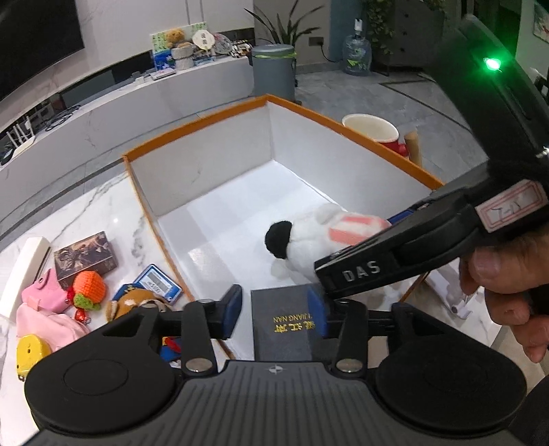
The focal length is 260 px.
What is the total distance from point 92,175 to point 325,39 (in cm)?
198.0

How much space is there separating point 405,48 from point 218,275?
265.2cm

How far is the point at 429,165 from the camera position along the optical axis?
1.040 meters

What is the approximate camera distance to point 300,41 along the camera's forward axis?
1.605 meters

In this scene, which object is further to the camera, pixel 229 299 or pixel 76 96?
pixel 76 96

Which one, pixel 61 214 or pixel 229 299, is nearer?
pixel 229 299

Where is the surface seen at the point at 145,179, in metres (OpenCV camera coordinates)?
(-0.155, -0.065, 0.271)

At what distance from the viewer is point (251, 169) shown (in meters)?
0.359

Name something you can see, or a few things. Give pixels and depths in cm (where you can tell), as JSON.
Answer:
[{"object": "blurred white panda plush", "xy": [309, 237]}, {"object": "dark book", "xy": [285, 326]}, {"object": "orange crocheted toy", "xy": [89, 285], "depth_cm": 22.4}, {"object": "dark picture box", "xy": [86, 257], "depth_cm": 25.0}, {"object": "yellow tape measure", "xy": [31, 350]}, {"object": "pink pouch", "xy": [45, 302]}]

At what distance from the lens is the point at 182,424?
40 mm

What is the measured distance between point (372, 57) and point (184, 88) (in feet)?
5.586

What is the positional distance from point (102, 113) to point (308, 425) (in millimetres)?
1552

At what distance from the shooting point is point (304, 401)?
4.9cm

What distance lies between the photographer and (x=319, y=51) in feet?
5.705

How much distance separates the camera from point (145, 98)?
114.7cm

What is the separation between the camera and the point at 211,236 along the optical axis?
293mm

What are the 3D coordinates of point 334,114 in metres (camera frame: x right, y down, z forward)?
(0.318, -0.675, 1.323)

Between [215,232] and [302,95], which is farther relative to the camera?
[302,95]
